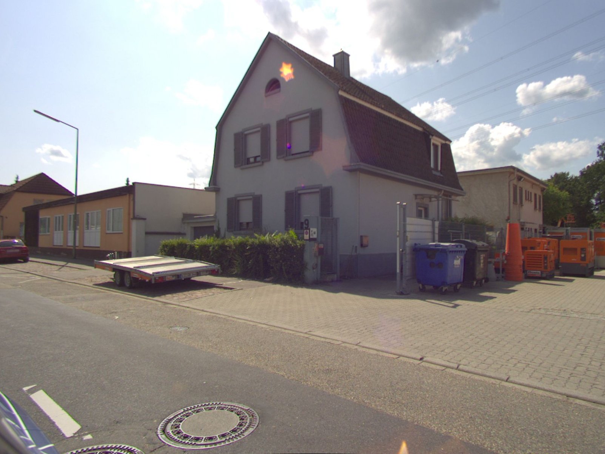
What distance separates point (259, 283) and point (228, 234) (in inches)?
262

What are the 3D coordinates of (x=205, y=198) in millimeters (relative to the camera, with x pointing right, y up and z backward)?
(-5047, 1451, -19836)

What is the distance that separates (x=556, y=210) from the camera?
37.6 m

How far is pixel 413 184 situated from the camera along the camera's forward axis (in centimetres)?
1677

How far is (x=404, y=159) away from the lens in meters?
17.0

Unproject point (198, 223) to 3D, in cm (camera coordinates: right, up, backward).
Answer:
(-614, 20, -2260)

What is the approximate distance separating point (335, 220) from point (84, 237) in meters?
18.4

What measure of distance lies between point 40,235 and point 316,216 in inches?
1075

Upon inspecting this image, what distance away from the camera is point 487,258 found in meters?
11.7

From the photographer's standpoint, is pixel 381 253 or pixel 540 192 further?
pixel 540 192

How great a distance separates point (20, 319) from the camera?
871 cm

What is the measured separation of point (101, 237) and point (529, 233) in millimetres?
32180

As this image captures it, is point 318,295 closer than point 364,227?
Yes

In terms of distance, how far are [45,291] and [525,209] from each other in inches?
1287

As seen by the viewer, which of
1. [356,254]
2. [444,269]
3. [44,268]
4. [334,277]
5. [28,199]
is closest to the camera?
[444,269]

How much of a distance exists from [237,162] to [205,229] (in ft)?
13.4

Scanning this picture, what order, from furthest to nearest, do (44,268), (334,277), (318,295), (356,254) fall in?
(44,268) → (356,254) → (334,277) → (318,295)

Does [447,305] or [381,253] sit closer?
[447,305]

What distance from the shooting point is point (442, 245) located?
1201cm

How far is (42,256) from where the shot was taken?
100 feet

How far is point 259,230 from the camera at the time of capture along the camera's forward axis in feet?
56.9

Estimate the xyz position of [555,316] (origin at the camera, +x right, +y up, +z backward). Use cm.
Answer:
(574, -196, -837)

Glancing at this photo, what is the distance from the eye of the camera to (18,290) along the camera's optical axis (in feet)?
48.6
